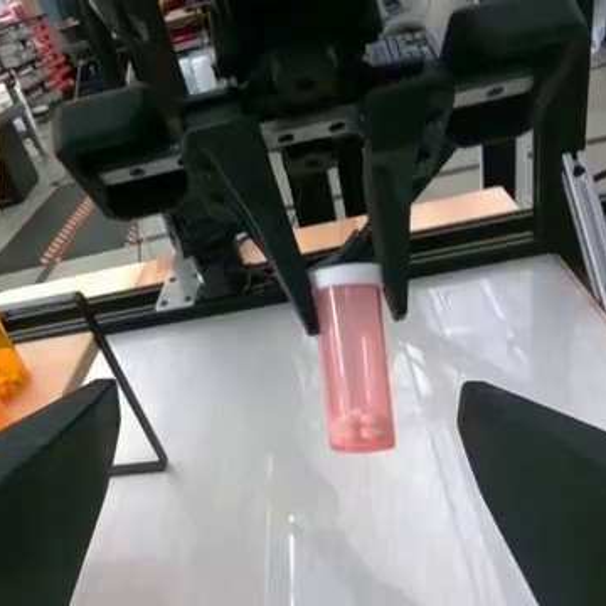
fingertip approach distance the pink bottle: 7 centimeters
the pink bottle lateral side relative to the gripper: right
